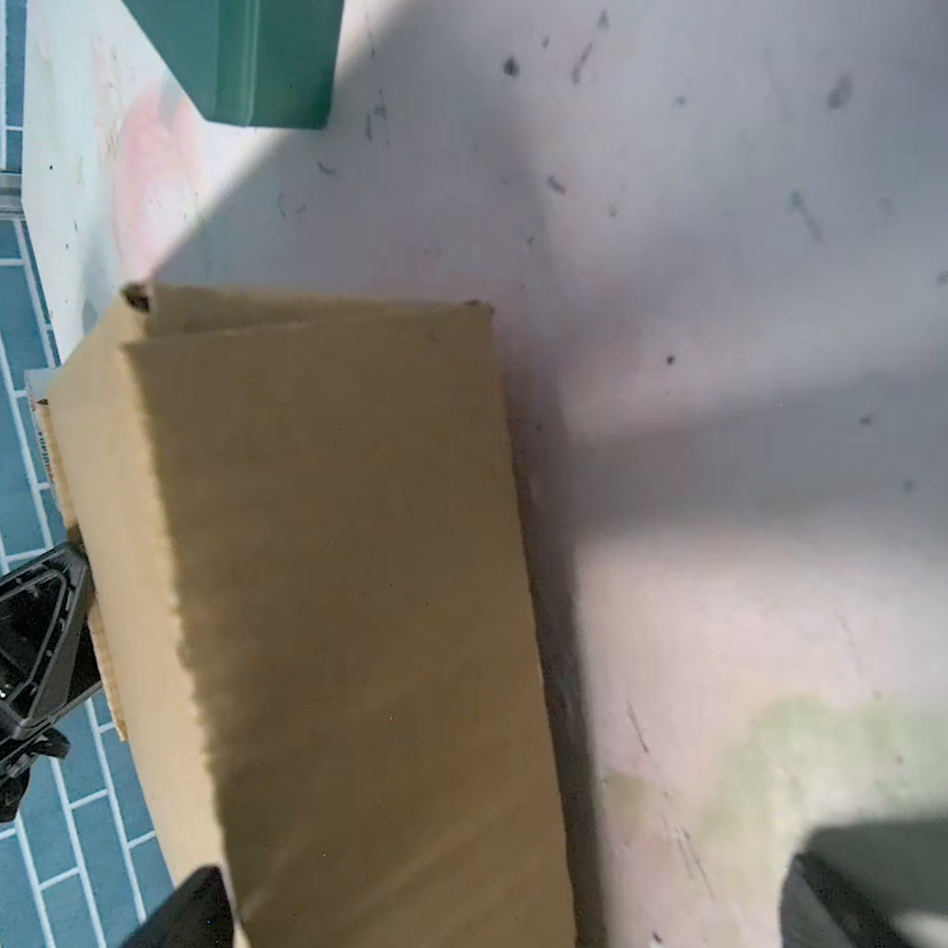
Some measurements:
Q1. Splitting the photo down the middle, which half would be safe to throw away if the part of the cardboard seen at x=308, y=761 is needed, left or right?
A1. Right.

Q2. If you pull the cardboard seen at x=308, y=761 toward the centre of the photo, on which side of it are you, left or right?
A2. Right.

